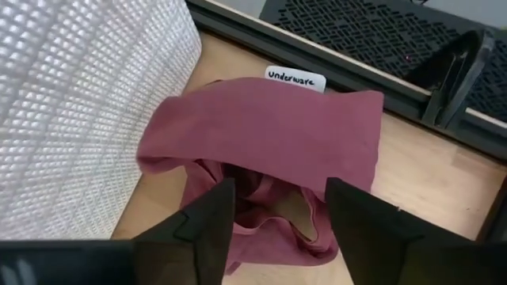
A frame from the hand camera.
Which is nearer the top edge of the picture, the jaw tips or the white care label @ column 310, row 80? The white care label @ column 310, row 80
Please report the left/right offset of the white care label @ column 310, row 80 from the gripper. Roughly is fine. Right by 4 cm
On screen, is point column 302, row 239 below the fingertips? Yes
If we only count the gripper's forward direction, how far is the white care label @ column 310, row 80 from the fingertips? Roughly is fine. ~13 cm
